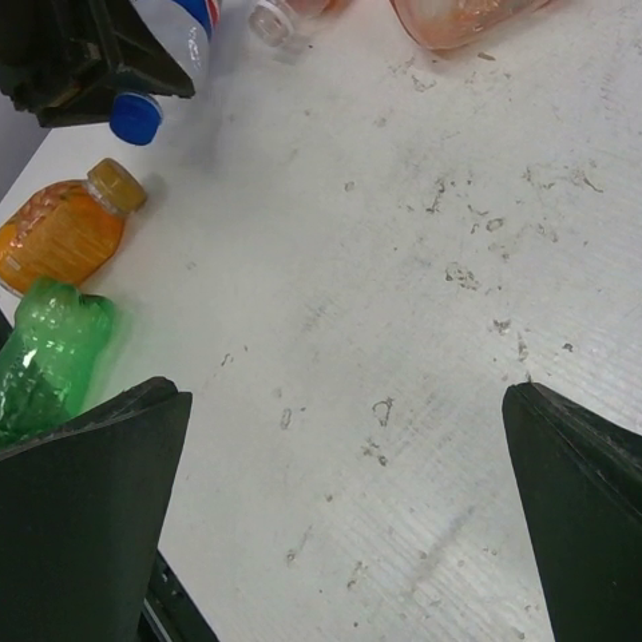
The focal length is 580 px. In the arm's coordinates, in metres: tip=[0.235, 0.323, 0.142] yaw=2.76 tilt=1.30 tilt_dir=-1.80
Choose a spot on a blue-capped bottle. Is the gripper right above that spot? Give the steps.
Blue-capped bottle: pixel (141, 119)
Where the gripper would land: (494, 463)
Error right in the picture ≈ -0.198 m
Error up in the picture ≈ 0.230 m
Picture right, in the arm's axes = (cos(yaw), sin(yaw)) = (cos(2.76), sin(2.76)) = (-0.928, 0.372)
Picture up, in the arm's axes = (-sin(yaw), cos(yaw)) = (-0.372, -0.928)
Move = error right · picture right + error up · picture up = -0.198 · (-0.928, 0.372) + 0.230 · (-0.372, -0.928) = (0.098, -0.287) m
New position = tip + move = (0.235, 0.323) + (0.098, -0.287) = (0.333, 0.036) m
Length of the move = √(0.098² + (-0.287)²) = 0.303 m
Lined up (within 0.02 m)? 0.303 ≥ 0.02, so no
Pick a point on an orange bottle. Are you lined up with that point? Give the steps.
Orange bottle: pixel (54, 241)
Where the gripper would land: (494, 463)
Error right in the picture ≈ -0.289 m
Error up in the picture ≈ 0.171 m
Picture right, in the arm's axes = (cos(yaw), sin(yaw)) = (cos(2.76), sin(2.76)) = (-0.928, 0.372)
Picture up, in the arm's axes = (-sin(yaw), cos(yaw)) = (-0.372, -0.928)
Move = error right · picture right + error up · picture up = -0.289 · (-0.928, 0.372) + 0.171 · (-0.372, -0.928) = (0.205, -0.266) m
New position = tip + move = (0.235, 0.323) + (0.205, -0.266) = (0.440, 0.057) m
Length of the move = √(0.205² + (-0.266)²) = 0.336 m
Lined up (within 0.02 m)? 0.336 ≥ 0.02, so no
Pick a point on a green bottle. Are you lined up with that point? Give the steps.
Green bottle: pixel (35, 388)
Where the gripper would land: (494, 463)
Error right in the picture ≈ -0.290 m
Error up in the picture ≈ 0.064 m
Picture right, in the arm's axes = (cos(yaw), sin(yaw)) = (cos(2.76), sin(2.76)) = (-0.928, 0.372)
Picture up, in the arm's axes = (-sin(yaw), cos(yaw)) = (-0.372, -0.928)
Move = error right · picture right + error up · picture up = -0.290 · (-0.928, 0.372) + 0.064 · (-0.372, -0.928) = (0.245, -0.167) m
New position = tip + move = (0.235, 0.323) + (0.245, -0.167) = (0.480, 0.156) m
Length of the move = √(0.245² + (-0.167)²) = 0.297 m
Lined up (within 0.02 m)? 0.297 ≥ 0.02, so no
